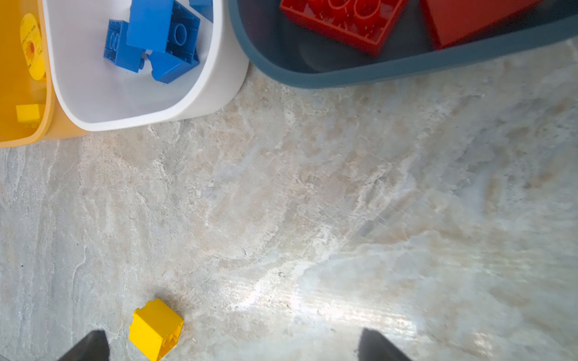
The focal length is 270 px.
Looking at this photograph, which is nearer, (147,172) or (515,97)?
(515,97)

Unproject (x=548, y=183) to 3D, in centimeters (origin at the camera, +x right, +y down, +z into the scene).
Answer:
(12.9, 0.2, 16.8)

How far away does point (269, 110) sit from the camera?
0.21m

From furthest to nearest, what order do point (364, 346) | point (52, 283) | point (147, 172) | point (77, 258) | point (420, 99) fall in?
point (52, 283)
point (77, 258)
point (147, 172)
point (420, 99)
point (364, 346)

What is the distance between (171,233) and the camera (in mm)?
244

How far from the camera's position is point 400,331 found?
0.19 m

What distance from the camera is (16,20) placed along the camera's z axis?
0.27 m

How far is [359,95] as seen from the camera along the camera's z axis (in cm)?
18.9

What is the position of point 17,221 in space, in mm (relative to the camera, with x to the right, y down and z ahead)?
(-415, 58, 332)

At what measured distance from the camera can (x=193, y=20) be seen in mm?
191

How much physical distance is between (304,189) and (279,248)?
5.0 cm

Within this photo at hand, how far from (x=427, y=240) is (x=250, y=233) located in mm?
121

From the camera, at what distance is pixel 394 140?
0.608 ft

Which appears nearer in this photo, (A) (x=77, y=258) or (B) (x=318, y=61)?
(B) (x=318, y=61)

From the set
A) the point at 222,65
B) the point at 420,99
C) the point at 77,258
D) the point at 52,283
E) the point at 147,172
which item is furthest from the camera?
the point at 52,283

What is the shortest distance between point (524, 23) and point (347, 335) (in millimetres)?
195

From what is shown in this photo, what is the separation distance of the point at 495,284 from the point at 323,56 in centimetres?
16.2

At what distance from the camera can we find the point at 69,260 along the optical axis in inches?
11.77

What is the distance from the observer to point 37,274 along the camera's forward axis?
32.6cm

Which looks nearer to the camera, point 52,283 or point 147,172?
point 147,172

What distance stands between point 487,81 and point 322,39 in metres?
0.09

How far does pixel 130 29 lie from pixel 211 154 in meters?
0.10

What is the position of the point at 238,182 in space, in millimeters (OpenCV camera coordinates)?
(-44, 2, 219)
